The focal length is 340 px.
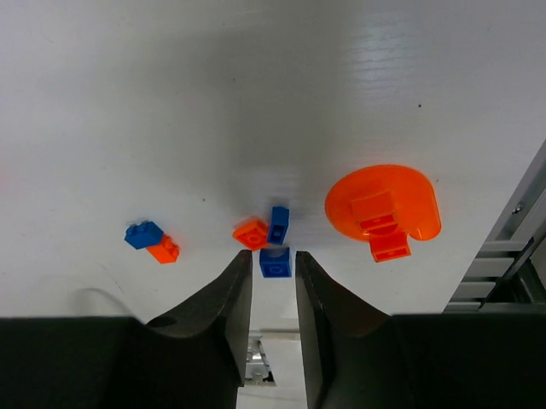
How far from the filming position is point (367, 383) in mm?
48

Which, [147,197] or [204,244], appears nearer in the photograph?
[147,197]

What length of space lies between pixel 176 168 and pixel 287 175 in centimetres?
4.7

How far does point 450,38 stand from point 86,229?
181 mm

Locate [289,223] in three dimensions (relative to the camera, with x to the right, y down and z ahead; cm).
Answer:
(0.5, 0.7, 16.4)

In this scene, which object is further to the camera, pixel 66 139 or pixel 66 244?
pixel 66 244

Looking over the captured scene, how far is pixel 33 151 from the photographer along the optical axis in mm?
137

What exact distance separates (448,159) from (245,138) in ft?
0.26

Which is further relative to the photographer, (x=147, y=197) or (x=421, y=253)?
(x=421, y=253)

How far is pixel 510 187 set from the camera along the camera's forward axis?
13.9 cm

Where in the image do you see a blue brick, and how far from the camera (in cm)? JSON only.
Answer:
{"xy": [275, 263], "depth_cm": 17.6}

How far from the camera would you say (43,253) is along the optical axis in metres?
0.20

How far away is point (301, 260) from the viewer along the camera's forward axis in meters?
0.13

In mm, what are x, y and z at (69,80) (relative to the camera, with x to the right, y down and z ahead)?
(-72, -44, 113)

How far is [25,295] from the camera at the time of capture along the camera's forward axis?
23.8 centimetres

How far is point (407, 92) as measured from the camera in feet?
0.36

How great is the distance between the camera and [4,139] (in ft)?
0.44

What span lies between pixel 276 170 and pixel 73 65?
0.261 feet

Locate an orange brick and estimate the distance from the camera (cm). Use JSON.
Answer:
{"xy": [252, 233], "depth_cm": 16.5}
